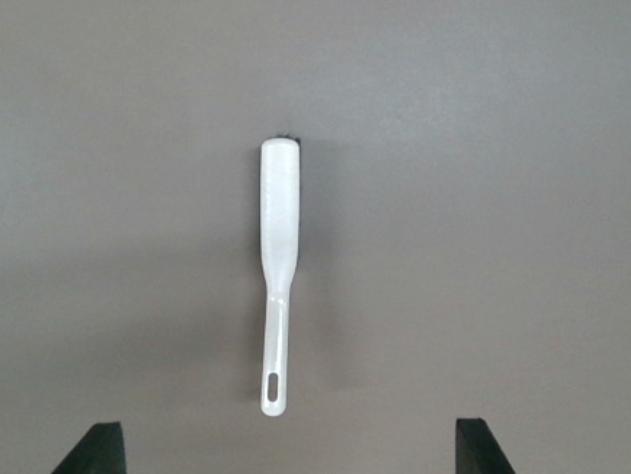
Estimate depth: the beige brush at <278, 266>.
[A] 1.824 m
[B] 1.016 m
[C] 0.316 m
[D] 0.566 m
D
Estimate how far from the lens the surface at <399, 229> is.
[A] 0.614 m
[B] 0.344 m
A
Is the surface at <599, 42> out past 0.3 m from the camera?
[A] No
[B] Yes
B
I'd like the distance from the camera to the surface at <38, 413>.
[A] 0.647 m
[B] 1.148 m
A
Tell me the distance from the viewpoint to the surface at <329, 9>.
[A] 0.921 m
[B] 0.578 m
B
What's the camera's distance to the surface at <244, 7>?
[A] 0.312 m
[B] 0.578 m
B
